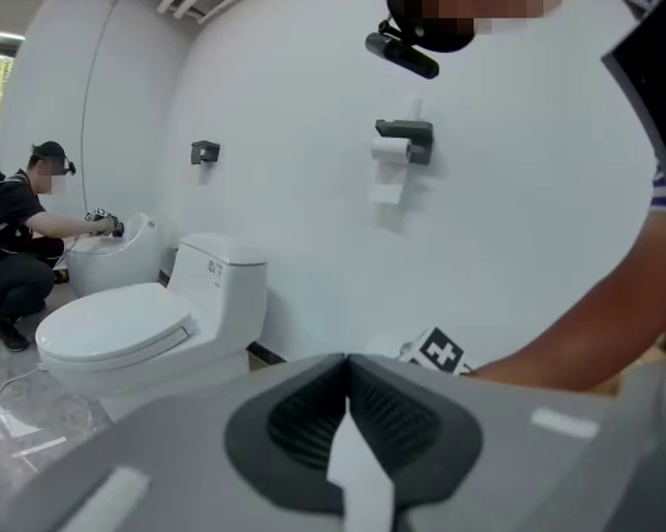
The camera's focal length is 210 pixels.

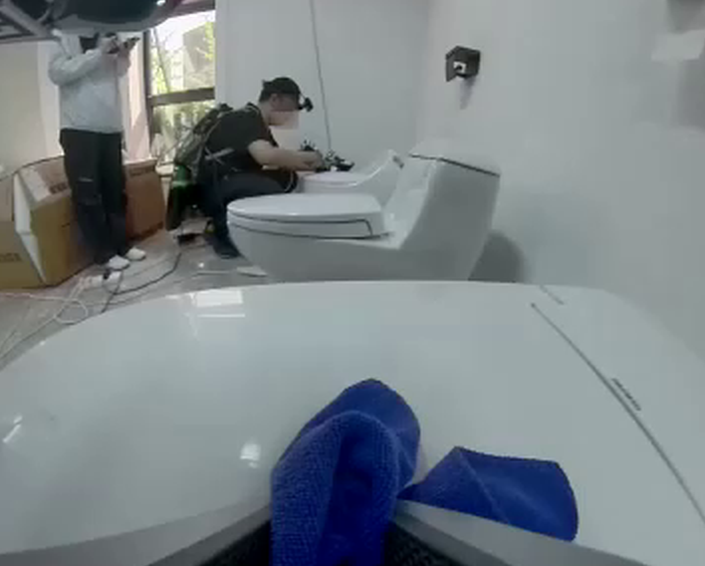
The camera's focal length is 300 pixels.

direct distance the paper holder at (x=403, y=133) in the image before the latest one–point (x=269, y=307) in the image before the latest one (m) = 0.934
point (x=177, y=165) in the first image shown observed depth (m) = 1.349
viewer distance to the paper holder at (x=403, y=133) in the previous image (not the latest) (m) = 0.553
